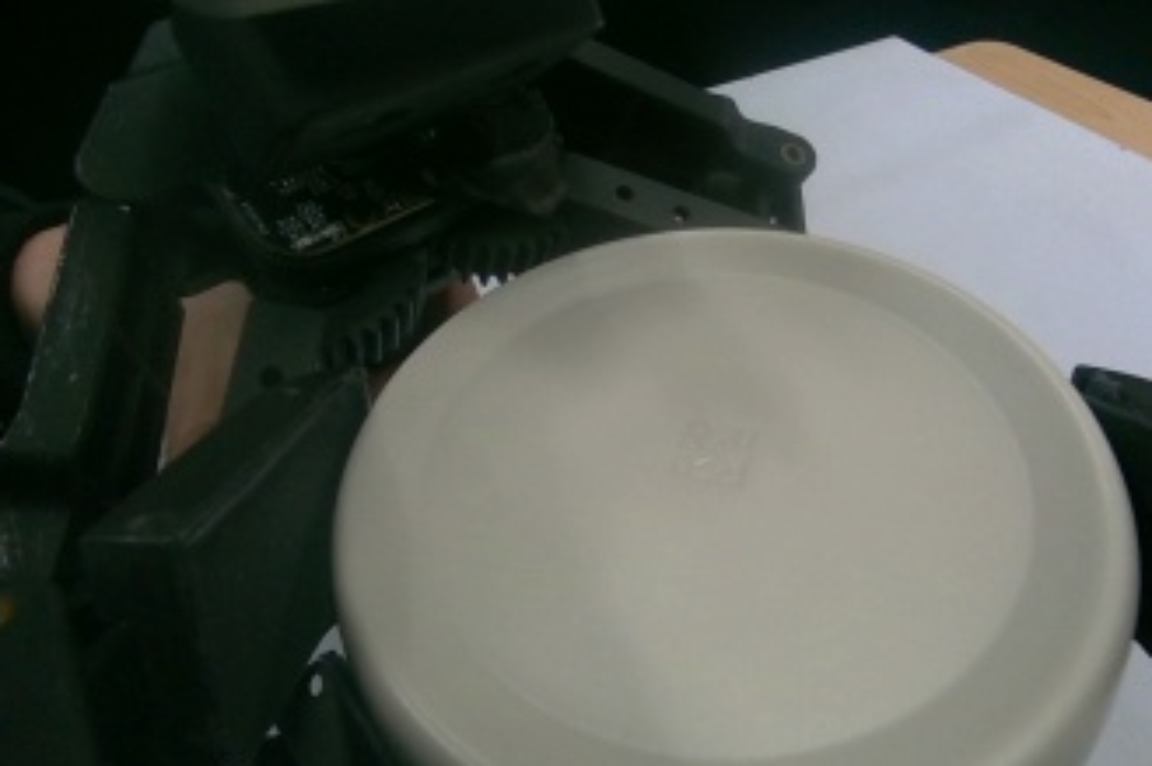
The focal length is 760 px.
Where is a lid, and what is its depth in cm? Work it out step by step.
Pixel: (733, 529)
Edge pixels: (341, 503), (1125, 503)
Apparent span = 1125 − 341 = 784 px
True span ≈ 7.3 cm
Depth = focal length × true span / apparent span = 760 × 7.3 / 784 = 7.1 cm
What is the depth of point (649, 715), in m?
0.059
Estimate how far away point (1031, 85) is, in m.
0.516
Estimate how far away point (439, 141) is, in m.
0.106
